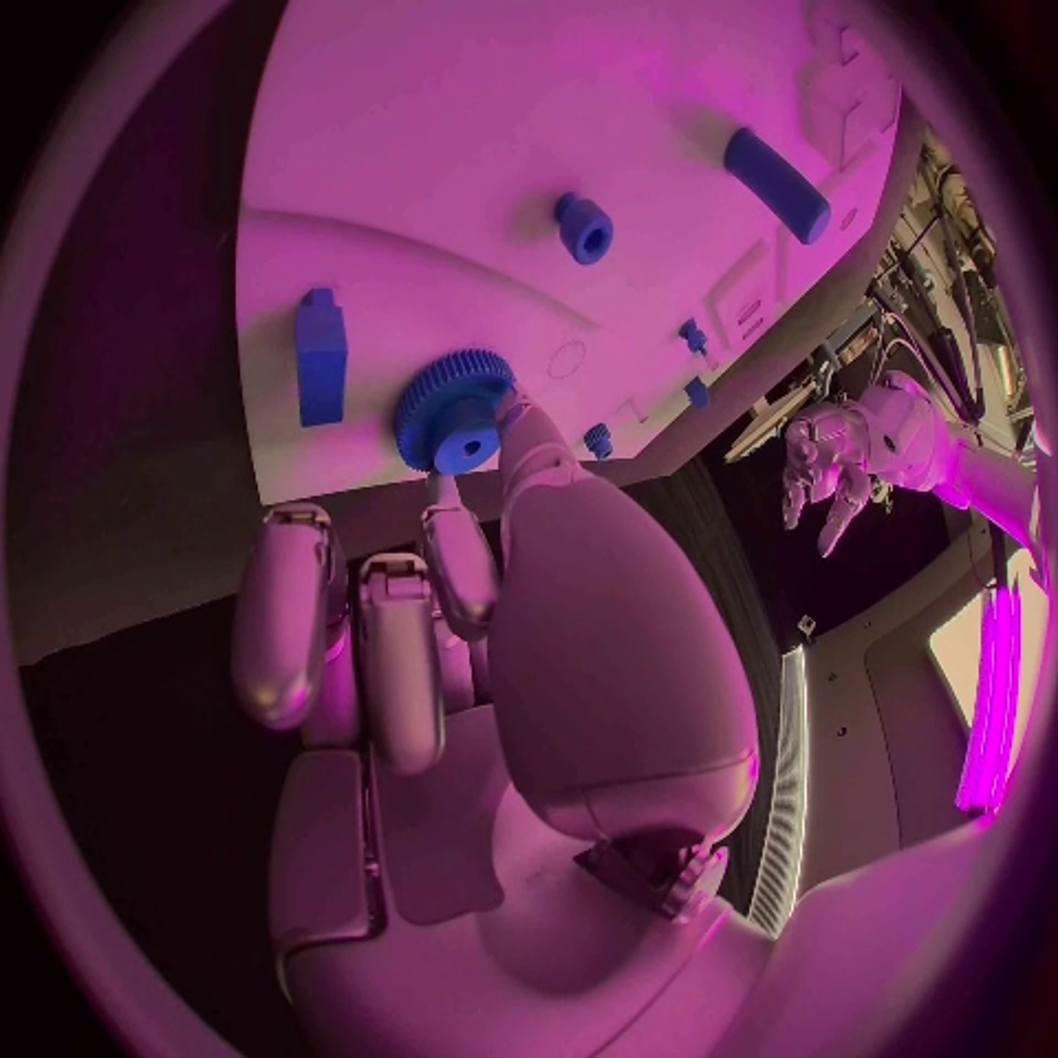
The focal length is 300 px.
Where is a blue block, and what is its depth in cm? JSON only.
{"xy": [322, 355], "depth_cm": 5.7}
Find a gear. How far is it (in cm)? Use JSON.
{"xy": [457, 411], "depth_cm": 11.7}
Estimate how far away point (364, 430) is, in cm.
12.1
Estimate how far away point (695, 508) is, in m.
1.624
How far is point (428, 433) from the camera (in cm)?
12.3
